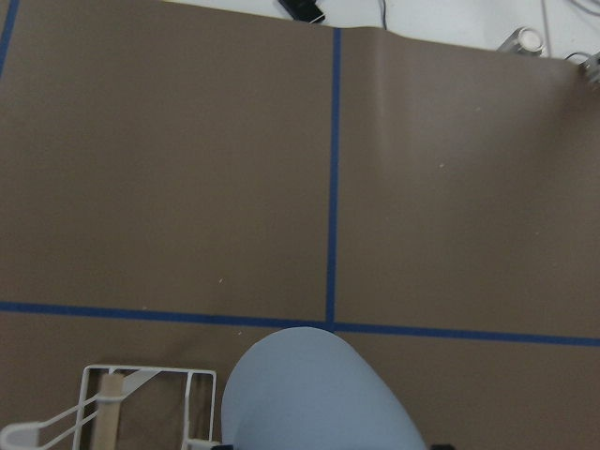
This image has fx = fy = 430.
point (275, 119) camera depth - 57.0 centimetres
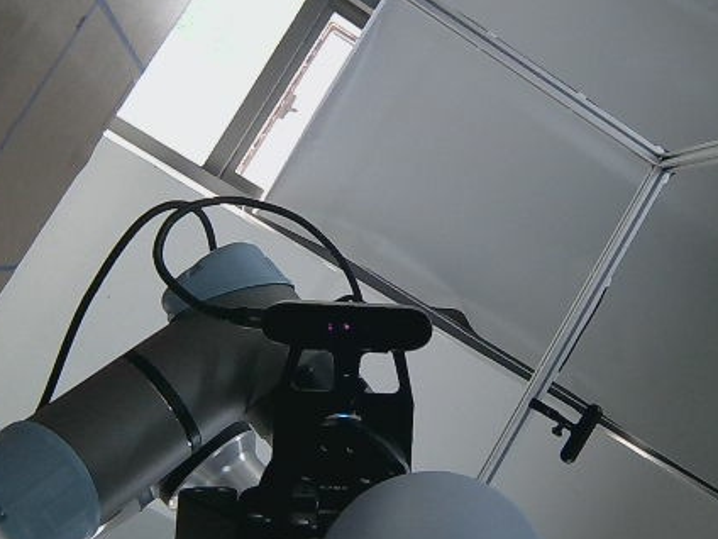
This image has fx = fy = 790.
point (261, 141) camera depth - 277.6 centimetres
